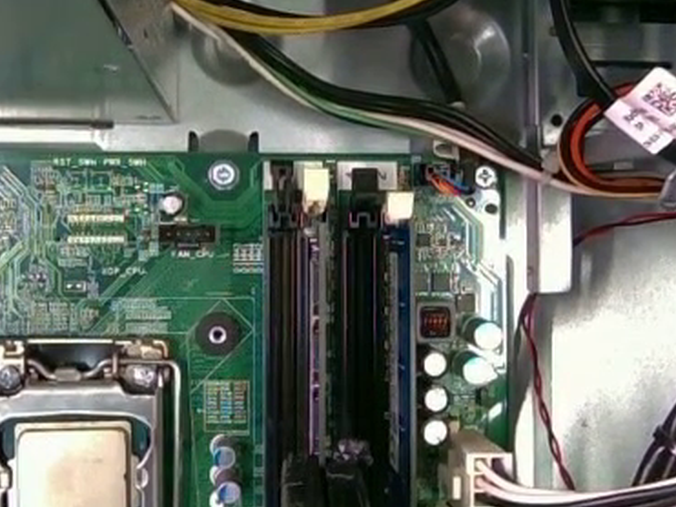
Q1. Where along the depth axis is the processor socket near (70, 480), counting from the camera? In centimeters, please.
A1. Around 18.7 centimeters

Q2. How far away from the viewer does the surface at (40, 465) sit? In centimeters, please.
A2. Around 18.6 centimeters

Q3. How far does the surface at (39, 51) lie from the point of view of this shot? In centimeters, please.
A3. Around 11.3 centimeters

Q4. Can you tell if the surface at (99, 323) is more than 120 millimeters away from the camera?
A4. Yes

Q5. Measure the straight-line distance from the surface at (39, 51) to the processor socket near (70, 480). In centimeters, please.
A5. Around 12.0 centimeters

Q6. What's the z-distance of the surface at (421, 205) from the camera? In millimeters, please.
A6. Around 203 millimeters

